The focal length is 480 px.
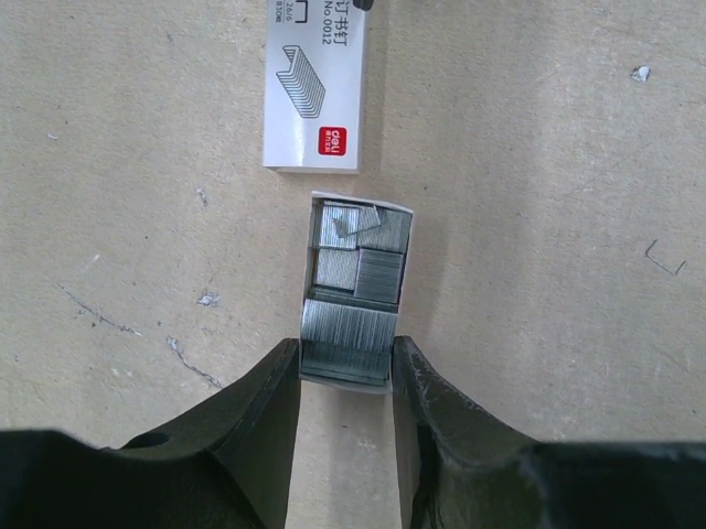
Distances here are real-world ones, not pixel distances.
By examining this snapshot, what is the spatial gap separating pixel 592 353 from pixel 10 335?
8.26 inches

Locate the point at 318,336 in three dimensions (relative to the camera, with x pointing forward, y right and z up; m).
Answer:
(0.138, -0.010, -0.021)

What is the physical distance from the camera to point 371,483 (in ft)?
0.553

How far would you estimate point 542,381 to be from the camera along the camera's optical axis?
160mm

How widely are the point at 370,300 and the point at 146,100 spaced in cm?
10.7

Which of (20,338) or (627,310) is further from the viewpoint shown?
(20,338)

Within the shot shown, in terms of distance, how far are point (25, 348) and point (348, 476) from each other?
128 mm

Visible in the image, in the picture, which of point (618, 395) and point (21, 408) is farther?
point (21, 408)

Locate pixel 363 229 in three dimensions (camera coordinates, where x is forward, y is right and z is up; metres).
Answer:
(0.136, 0.003, 0.010)

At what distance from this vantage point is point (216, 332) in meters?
0.171

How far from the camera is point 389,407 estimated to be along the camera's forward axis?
6.55 inches

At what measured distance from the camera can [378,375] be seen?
0.454 ft

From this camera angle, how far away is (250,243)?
16.7cm

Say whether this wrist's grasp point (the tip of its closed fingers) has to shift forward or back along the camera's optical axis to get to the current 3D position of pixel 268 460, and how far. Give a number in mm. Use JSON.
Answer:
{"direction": "back", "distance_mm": 59}

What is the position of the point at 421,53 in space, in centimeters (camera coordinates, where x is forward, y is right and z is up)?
(15.7, 2.3, 7.0)

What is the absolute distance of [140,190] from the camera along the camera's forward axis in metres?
0.170

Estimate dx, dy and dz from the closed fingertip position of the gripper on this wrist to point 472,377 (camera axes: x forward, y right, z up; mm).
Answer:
(14, 43, -13)

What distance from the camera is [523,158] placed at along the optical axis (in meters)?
0.156

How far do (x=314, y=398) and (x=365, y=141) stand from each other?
0.091 meters

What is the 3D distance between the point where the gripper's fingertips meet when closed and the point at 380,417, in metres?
0.035

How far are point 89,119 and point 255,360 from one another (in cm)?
10.3

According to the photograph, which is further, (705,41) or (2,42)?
(2,42)

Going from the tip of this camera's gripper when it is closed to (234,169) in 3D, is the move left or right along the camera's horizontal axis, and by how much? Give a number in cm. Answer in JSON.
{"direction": "left", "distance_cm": 4.0}

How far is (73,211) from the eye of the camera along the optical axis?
6.83 inches

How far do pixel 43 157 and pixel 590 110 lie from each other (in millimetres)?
190
